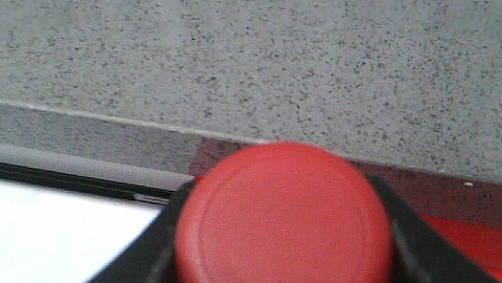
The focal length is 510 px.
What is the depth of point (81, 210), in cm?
36.0
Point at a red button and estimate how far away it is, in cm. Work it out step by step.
Position in the image: (283, 236)
Opposite edges: (176, 242), (391, 242)
Span in the image = 391 - 176 = 215 px
Real span ~ 3.6 cm
Distance from the camera = focal length * real span / span in the image = 510 * 3.6 / 215 = 8.5 cm
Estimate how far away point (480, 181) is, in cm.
25.9
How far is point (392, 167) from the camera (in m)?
0.266
